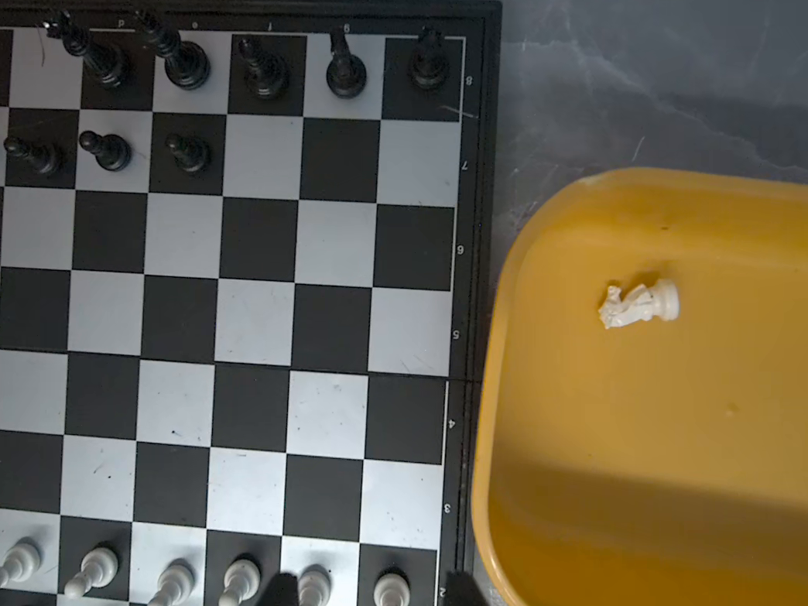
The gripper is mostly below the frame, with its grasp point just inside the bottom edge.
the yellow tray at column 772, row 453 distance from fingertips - 24 cm
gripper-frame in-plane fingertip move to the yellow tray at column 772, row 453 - right: 19 cm; down: 8 cm
